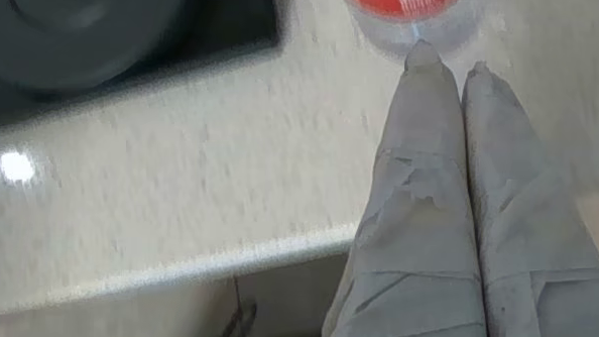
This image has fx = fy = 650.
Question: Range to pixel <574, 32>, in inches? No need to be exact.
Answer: That's 12 inches.

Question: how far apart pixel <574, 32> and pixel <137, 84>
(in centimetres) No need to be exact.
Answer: That's roughly 22 centimetres.

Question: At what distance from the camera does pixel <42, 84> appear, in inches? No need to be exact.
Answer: The camera is 14 inches from pixel <42, 84>.

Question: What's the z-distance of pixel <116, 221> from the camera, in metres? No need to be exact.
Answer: It's 0.34 metres away.

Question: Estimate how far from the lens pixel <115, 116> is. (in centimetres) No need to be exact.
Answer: The depth is 35 centimetres.

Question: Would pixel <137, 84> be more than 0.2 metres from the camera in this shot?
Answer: yes

